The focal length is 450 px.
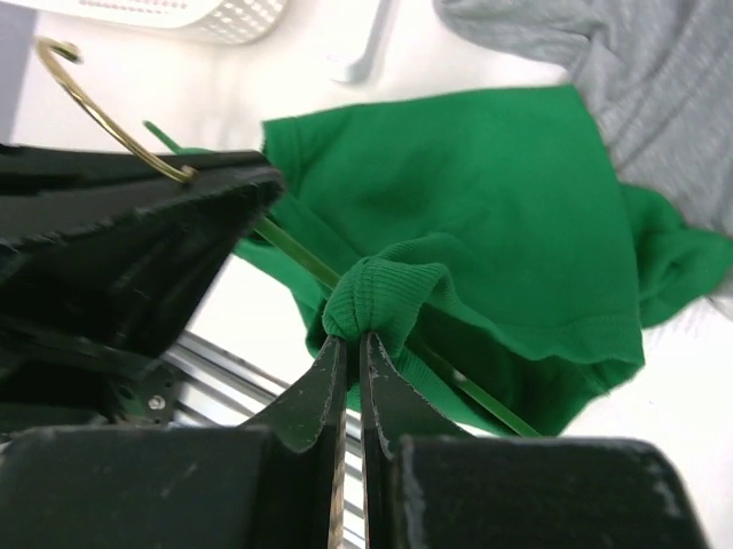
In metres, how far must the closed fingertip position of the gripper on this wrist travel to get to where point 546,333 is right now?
0.159

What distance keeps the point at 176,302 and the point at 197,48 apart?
0.356 m

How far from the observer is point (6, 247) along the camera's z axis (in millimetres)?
98

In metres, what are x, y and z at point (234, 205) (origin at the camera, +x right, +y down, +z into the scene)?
(-0.045, -0.025, 0.153)

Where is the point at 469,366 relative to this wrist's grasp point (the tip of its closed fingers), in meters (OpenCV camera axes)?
(0.064, 0.032, 0.117)

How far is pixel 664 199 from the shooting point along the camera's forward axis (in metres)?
0.256

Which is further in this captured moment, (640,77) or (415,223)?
(415,223)

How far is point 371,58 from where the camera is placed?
1.156 ft

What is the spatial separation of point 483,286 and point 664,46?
16.7 cm

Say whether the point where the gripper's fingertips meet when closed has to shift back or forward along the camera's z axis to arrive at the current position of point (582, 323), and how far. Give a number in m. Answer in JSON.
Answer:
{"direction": "forward", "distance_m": 0.106}

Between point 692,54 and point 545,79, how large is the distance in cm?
9.4

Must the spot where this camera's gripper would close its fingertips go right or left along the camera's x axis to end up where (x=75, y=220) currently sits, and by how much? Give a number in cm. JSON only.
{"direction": "left", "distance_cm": 7.0}

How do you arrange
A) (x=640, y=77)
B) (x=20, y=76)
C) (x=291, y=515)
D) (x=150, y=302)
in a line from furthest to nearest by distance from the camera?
1. (x=20, y=76)
2. (x=640, y=77)
3. (x=150, y=302)
4. (x=291, y=515)

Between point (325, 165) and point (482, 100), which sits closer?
point (482, 100)

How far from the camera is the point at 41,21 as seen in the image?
49.5 centimetres

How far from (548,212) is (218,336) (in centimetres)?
30.4

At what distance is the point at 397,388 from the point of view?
0.311ft

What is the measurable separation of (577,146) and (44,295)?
26.2 cm

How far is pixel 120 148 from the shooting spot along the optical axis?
17.97 inches

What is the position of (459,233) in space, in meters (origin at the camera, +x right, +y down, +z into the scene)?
(0.062, -0.030, 0.299)

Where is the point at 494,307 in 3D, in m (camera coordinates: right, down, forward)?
(0.080, 0.018, 0.282)

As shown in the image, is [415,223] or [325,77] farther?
[325,77]

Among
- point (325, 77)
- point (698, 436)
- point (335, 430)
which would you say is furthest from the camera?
point (325, 77)

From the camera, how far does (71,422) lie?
5.07 inches

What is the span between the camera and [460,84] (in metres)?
0.333

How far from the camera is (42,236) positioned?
104mm

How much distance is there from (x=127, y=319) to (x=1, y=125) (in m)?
0.556
